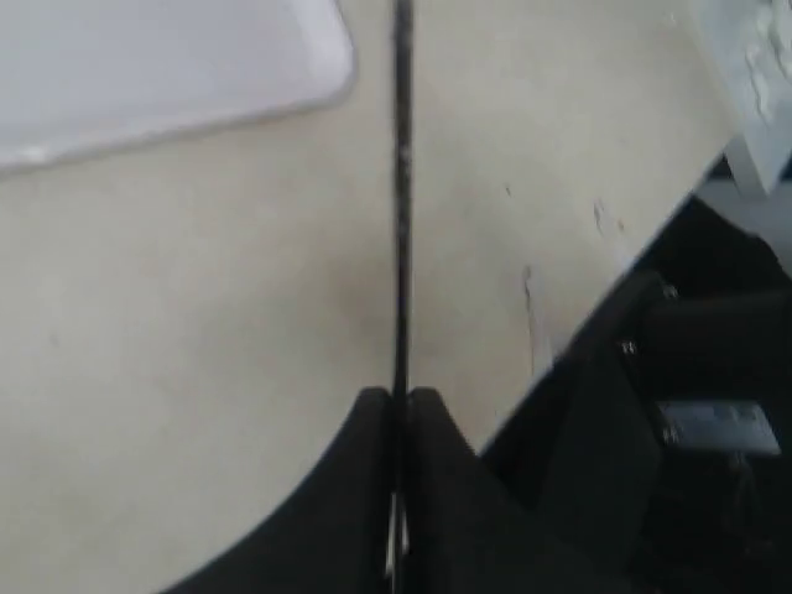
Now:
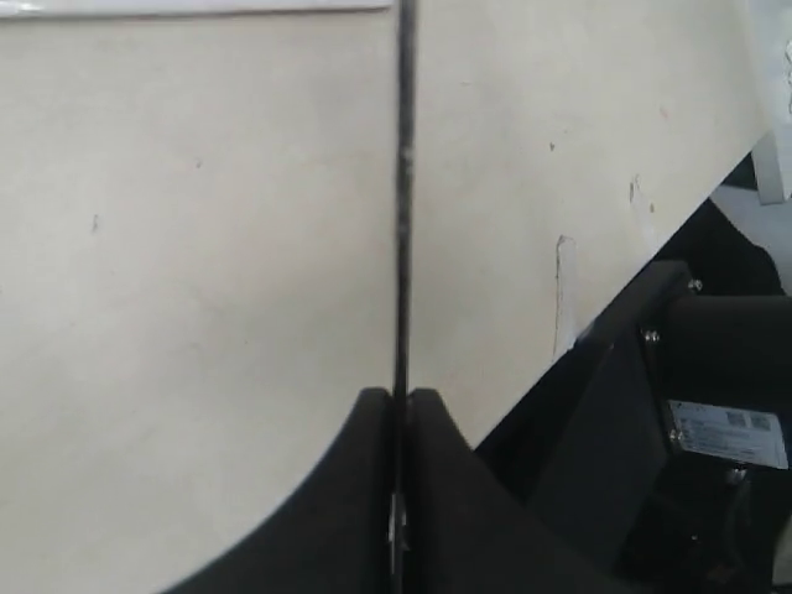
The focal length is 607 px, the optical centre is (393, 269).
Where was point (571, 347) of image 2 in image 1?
[549, 367]
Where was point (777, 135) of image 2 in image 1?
[746, 134]
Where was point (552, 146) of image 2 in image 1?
[508, 190]
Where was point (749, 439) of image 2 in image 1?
[738, 429]
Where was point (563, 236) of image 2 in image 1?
[530, 267]
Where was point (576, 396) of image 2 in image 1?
[563, 413]
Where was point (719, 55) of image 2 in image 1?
[670, 71]
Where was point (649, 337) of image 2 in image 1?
[625, 348]
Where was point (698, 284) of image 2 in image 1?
[674, 291]
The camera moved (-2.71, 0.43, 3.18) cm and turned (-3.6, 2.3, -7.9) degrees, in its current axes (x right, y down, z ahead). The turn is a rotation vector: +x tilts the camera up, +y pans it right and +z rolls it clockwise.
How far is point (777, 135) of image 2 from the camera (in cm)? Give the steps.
In image 1: (746, 134)
Lens distortion: small
Without the rotation = (746, 134) rotated by (3.6, -2.3, 7.9) degrees = (736, 145)
Parallax in x = 736 − 777 = -41 px
Pixels from centre = 736 − 393 = 343 px
Depth = (focal length × move right − pixels from centre × move ahead) / parallax = (607 × (-2.71) − 343 × 3.18) / (-41) = (-1644.97 − 1090.74) / (-41) = -2735.71 / (-41) = 66.7 cm
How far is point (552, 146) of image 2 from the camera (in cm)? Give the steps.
In image 1: (508, 190)
Lens distortion: small
Without the rotation = (508, 190) rotated by (3.6, -2.3, 7.9) degrees = (496, 167)
Parallax in x = 496 − 552 = -56 px
Pixels from centre = 496 − 393 = 103 px
Depth = (focal length × move right − pixels from centre × move ahead) / parallax = (607 × (-2.71) − 103 × 3.18) / (-56) = (-1644.97 − 327.54) / (-56) = -1972.51 / (-56) = 35.2 cm
